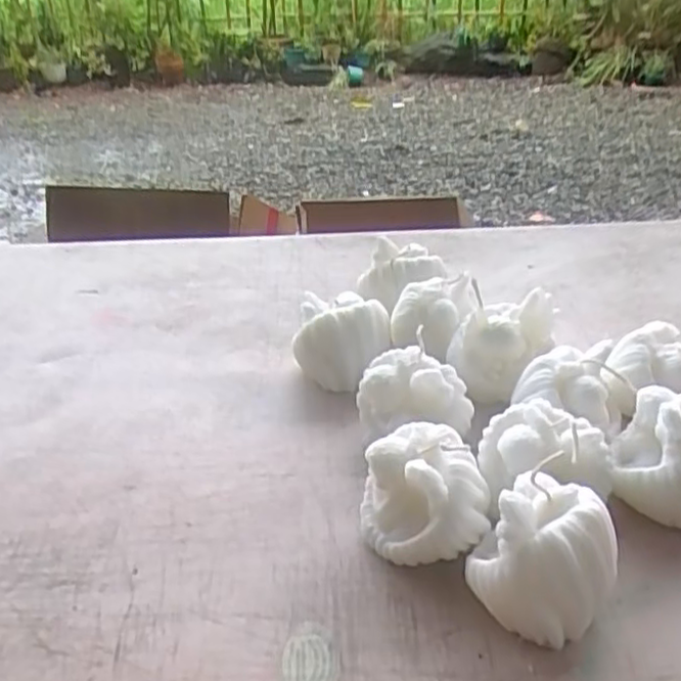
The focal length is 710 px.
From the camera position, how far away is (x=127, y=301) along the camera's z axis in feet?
2.046

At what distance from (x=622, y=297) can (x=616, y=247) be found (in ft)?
0.386

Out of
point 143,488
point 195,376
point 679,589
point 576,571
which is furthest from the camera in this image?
point 195,376

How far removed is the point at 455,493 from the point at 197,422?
0.200 meters

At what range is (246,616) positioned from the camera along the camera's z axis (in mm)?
341

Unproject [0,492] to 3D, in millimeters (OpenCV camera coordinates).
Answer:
(-200, 89, 418)

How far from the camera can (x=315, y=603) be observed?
34.6 centimetres

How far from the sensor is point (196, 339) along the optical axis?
1.854 feet

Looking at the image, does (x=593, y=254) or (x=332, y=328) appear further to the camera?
(x=593, y=254)

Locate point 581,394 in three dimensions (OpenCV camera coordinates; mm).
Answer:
(138, 31, 406)

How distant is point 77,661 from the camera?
12.74 inches

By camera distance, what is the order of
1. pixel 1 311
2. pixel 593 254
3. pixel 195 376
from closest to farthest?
1. pixel 195 376
2. pixel 1 311
3. pixel 593 254

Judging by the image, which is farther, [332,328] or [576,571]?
[332,328]

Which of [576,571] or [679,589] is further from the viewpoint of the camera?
[679,589]

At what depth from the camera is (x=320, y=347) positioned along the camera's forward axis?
0.482 m

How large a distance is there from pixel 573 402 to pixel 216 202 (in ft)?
2.674

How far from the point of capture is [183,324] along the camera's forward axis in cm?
58.7

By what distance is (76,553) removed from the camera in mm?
376

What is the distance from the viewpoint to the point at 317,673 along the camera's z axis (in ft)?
1.035

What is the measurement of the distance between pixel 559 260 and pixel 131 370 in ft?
1.372

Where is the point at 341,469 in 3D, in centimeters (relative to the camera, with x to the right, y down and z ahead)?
(0.0, 7.8, 42.6)

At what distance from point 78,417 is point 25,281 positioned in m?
0.249

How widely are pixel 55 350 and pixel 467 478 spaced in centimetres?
36.1
